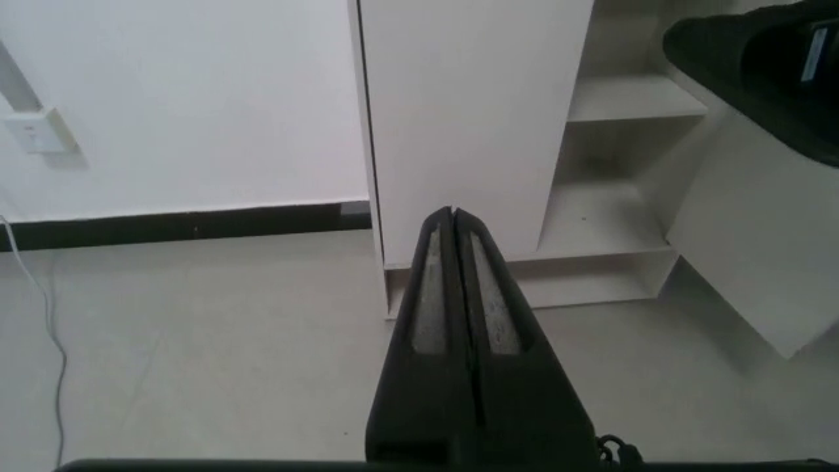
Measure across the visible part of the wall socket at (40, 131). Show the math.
True span ≈ 6.3 cm
Opposite edges: (38, 111), (43, 153)
Span in the image = √((43 - 38)² + (153 - 111)²) = 42 px
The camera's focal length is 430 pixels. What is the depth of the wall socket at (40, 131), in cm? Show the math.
Distance from the camera = focal length × true span / span in the image = 430 × 6.3 / 42 = 64.5 cm
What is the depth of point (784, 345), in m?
0.448
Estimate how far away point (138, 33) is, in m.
0.565
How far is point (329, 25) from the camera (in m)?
0.580
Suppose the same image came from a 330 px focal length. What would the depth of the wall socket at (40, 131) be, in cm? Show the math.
Distance from the camera = focal length × true span / span in the image = 330 × 6.3 / 42 = 49.5 cm
